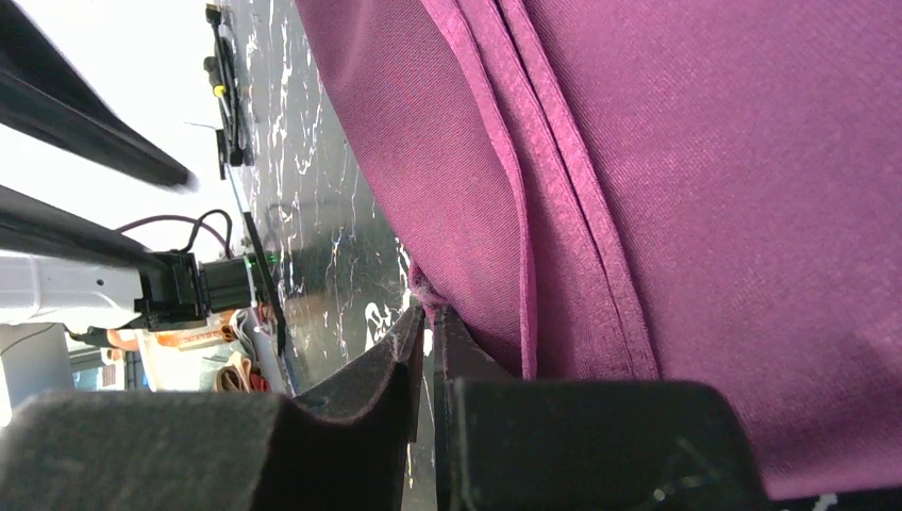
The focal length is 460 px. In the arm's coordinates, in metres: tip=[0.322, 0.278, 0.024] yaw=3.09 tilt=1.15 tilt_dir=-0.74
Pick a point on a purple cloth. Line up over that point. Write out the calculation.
Purple cloth: pixel (628, 153)
Going straight down, the gripper lands at: (431, 313)
Gap right in the image ≈ 0.067 m
Gap up in the image ≈ 0.053 m
Image right, in the arm's axes = (cos(yaw), sin(yaw)) = (cos(3.09), sin(3.09)) = (-0.999, 0.052)
Image up, in the arm's axes = (-sin(yaw), cos(yaw)) = (-0.052, -0.999)
Move = gap right · image right + gap up · image up = 0.067 · (-0.999, 0.052) + 0.053 · (-0.052, -0.999) = (-0.070, -0.049) m
Goal = tip + move = (0.322, 0.278) + (-0.070, -0.049) = (0.252, 0.229) m
Distance to move = √((-0.070)² + (-0.049)²) = 0.085 m
Lined up before moving (within 0.02 m)? 0.085 ≥ 0.02, so no
